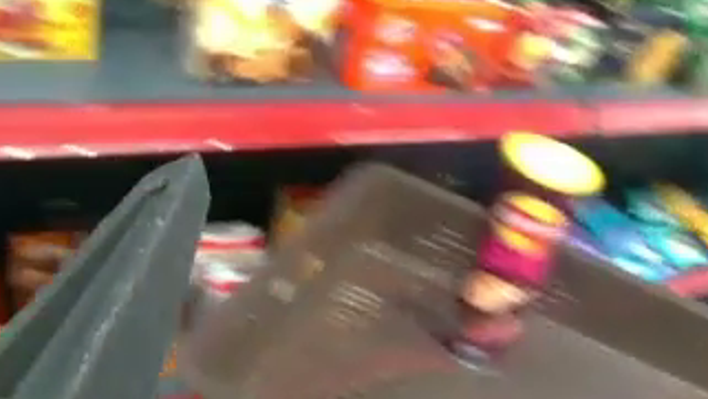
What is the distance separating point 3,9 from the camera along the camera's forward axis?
23.06 inches

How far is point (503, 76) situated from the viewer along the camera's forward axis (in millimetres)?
756

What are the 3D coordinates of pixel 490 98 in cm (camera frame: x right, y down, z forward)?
(14.2, -10.6, 74.3)

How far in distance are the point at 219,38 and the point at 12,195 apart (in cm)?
37.0

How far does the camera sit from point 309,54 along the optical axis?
668mm

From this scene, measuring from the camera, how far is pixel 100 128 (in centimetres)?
59.7

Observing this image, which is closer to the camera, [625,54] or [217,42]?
[217,42]

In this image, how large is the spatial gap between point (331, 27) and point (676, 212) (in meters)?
0.846

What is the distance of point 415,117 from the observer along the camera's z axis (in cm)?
70.9

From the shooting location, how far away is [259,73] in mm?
658

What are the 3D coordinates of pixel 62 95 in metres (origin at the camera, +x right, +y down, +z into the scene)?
(-0.224, -0.081, 0.593)

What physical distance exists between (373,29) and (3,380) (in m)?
0.604

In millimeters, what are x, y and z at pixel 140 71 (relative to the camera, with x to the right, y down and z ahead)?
(-181, -110, 647)

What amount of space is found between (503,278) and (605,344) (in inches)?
7.11

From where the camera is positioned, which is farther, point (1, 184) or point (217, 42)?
point (1, 184)

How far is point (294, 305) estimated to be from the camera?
603 millimetres

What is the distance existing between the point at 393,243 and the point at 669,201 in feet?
2.501

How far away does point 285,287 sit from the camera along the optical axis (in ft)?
1.917

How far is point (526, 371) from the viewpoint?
0.623 metres

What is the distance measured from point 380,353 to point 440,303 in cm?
8.7

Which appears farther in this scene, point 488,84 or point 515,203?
point 488,84
